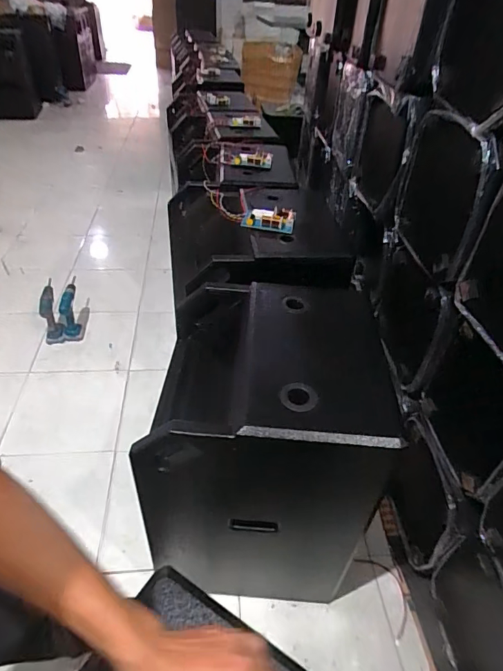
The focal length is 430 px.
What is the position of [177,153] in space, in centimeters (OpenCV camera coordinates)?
(-35.2, -87.0, 203.7)

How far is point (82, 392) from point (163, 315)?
53.5 centimetres

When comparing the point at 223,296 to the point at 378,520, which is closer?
the point at 223,296

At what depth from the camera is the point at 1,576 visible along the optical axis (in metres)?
0.350

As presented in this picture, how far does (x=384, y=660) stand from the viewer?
1.056m

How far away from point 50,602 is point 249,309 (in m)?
0.775

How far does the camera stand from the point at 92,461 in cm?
137.8

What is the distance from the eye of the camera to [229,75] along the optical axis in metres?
2.518

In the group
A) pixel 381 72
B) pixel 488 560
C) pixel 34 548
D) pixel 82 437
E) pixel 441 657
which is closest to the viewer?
pixel 34 548

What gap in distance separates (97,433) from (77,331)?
1.741 ft

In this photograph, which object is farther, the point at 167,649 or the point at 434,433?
the point at 434,433

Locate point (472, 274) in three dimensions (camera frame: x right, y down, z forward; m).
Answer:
(0.494, -0.137, 0.953)

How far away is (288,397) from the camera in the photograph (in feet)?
2.540

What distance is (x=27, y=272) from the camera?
6.870ft

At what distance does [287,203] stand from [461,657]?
1.369 metres

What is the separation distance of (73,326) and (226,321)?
1023 mm

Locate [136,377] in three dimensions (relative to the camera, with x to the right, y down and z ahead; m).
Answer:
(-0.471, 0.171, 1.745)

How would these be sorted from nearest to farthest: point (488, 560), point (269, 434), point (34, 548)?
point (34, 548)
point (269, 434)
point (488, 560)

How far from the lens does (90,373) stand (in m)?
1.690

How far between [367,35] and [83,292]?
5.450ft

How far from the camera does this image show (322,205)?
1706 millimetres

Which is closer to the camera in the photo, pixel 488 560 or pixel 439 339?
pixel 488 560

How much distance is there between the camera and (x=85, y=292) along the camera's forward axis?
2.181 meters
